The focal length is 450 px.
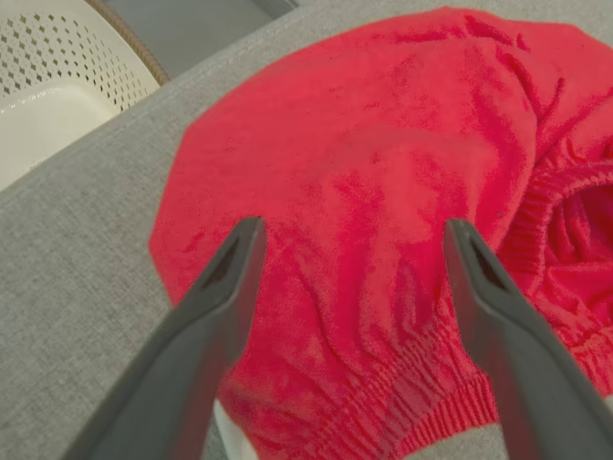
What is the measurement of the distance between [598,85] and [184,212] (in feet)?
0.516

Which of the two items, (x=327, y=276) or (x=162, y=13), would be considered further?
(x=162, y=13)

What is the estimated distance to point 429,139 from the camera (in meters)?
0.133

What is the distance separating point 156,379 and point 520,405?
54mm

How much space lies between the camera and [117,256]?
0.158 metres

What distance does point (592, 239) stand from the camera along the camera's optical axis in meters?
0.156

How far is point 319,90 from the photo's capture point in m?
0.148

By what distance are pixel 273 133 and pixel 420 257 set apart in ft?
0.200

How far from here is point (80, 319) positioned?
0.492 feet

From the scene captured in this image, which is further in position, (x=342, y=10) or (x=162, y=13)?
(x=162, y=13)

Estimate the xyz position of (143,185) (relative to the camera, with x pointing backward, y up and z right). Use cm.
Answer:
(-16.8, 1.7, -6.0)

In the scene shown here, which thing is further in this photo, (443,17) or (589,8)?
(589,8)

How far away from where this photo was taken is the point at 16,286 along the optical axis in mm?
153

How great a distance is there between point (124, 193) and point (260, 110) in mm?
61

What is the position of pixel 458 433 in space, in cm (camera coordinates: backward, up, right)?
(-14.6, -6.7, 5.0)

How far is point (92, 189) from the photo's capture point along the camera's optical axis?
166 mm

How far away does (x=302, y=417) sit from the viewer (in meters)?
0.109

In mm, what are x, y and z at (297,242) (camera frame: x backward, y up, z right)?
(-119, -3, -2)

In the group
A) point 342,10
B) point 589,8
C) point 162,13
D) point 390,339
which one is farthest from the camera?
point 162,13

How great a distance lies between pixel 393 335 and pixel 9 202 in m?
0.143

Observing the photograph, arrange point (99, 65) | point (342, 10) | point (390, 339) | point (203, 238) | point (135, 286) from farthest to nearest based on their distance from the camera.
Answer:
point (99, 65)
point (342, 10)
point (135, 286)
point (203, 238)
point (390, 339)

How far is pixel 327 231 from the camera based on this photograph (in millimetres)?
119

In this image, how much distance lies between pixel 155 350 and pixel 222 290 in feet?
0.052
